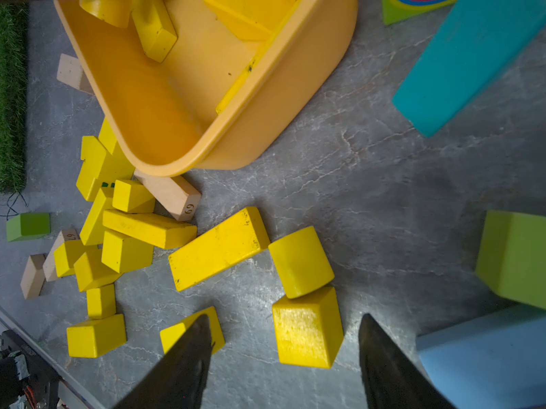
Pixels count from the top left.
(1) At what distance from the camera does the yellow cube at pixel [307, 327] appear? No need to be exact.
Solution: 0.12 metres
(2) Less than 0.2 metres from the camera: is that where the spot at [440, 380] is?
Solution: Yes
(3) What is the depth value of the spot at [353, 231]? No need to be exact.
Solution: 0.14 metres
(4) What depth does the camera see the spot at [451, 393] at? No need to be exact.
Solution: 0.10 metres
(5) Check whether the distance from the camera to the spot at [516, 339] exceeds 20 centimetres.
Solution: No
